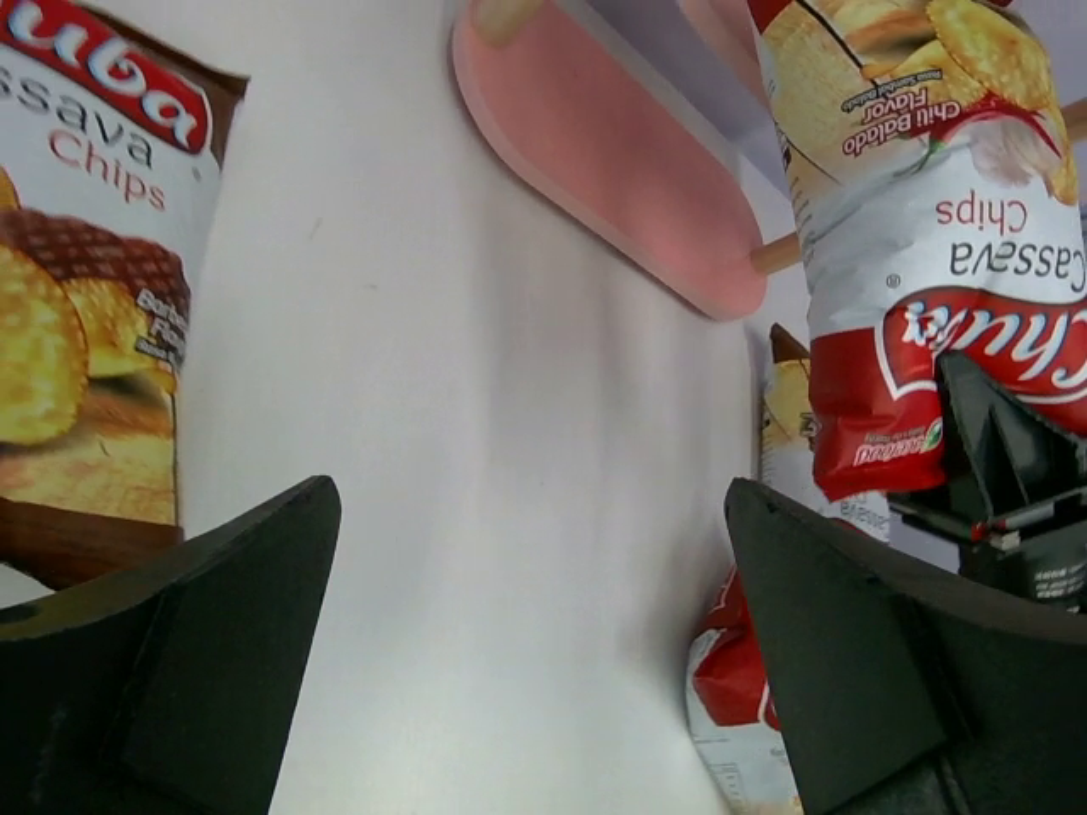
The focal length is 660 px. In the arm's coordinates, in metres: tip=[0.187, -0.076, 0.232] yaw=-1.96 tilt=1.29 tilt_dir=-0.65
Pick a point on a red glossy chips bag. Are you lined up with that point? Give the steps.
Red glossy chips bag: at (926, 145)
Spot straight below the gripper: (221, 565)
Gap right in the picture ≈ 0.177 m
Gap up in the picture ≈ 0.172 m
Picture right, in the arm's axes = (cos(yaw), sin(yaw)) = (cos(-1.96), sin(-1.96)) = (-0.379, -0.925)
Picture up, in the arm's axes = (-sin(yaw), cos(yaw)) = (0.925, -0.379)
Move = gap right * picture right + gap up * picture up = 0.177 * (-0.379, -0.925) + 0.172 * (0.925, -0.379) = (0.092, -0.229) m
New position = tip + move = (0.187, -0.076) + (0.092, -0.229) = (0.279, -0.305) m
Length of the move = sqrt(0.092^2 + (-0.229)^2) = 0.247 m
Lined up (within 0.02 m)? 0.247 >= 0.02, so no
